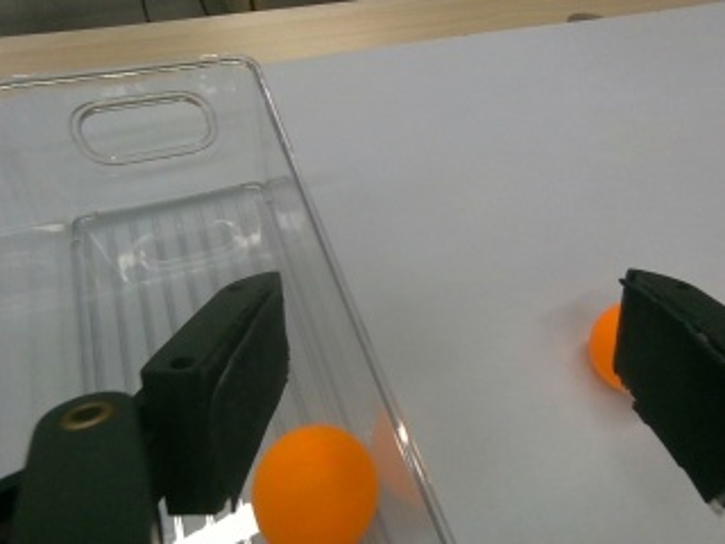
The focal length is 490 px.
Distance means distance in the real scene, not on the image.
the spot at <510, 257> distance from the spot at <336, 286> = 9 cm.
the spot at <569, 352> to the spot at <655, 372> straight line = 15 cm.
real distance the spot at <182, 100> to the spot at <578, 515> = 23 cm.
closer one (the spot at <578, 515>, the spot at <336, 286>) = The spot at <578, 515>.
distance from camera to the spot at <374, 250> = 25 cm.
